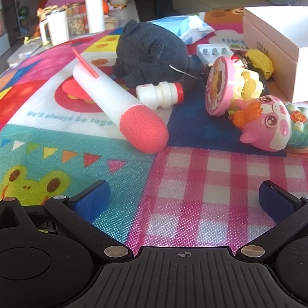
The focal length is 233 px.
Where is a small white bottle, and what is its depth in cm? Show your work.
Position in the image: (160, 94)
Edge pixels: (158, 84), (161, 108)
Span in pixels = sqrt((161 - 158)^2 + (108 - 84)^2) = 24 px
Real span ≈ 2.4 cm
Depth = focal length * real span / span in pixels = 233 * 2.4 / 24 = 23.3 cm
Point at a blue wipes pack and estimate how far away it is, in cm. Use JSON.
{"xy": [186, 28], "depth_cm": 35.2}
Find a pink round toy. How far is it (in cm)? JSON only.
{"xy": [230, 85], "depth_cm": 19.0}
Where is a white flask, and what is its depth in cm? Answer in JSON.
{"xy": [93, 6], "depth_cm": 71.3}
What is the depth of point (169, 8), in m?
2.385
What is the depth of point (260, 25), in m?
0.291
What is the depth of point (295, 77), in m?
0.233
